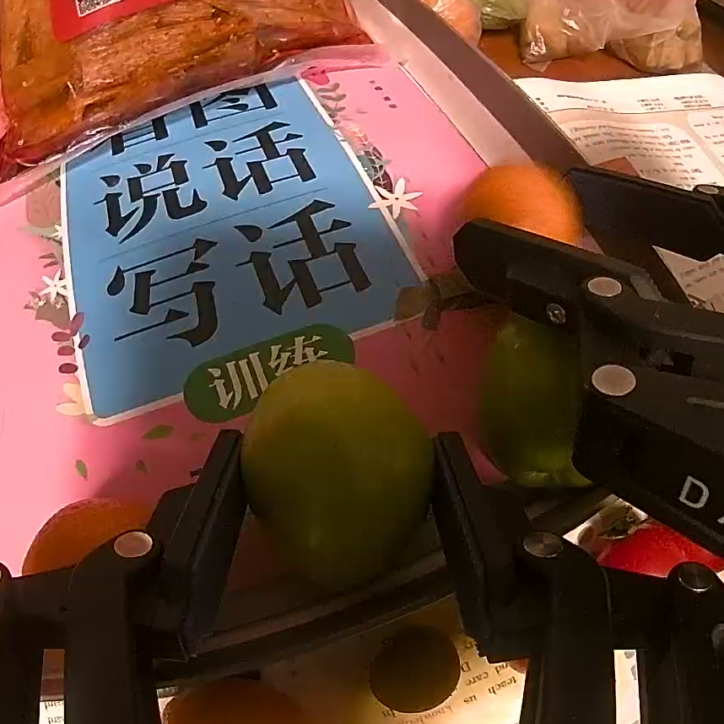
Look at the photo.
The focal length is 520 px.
Would choosing the orange seen at x=94, y=521 be an error if the request was for whichever of the orange seen at x=94, y=521 and the yellow-green fruit seen at x=337, y=459 is further left in the image? Answer: No
Assuming the lens faces south, is the yellow-green fruit seen at x=337, y=459 west or east of the orange seen at x=94, y=521? Answer: West
